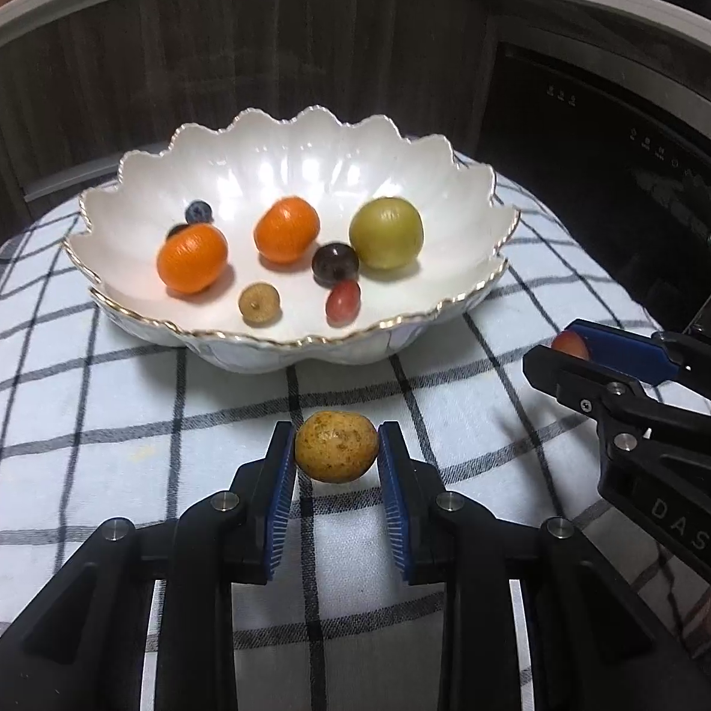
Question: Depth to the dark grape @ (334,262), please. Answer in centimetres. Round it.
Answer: 22 cm

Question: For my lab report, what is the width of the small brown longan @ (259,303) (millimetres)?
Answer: 23 mm

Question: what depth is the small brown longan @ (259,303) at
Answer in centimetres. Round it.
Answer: 20 cm

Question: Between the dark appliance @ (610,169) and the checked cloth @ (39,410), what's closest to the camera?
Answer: the checked cloth

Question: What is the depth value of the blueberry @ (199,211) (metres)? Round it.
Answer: 0.26 m

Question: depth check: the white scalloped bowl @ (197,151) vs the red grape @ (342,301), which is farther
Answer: the white scalloped bowl

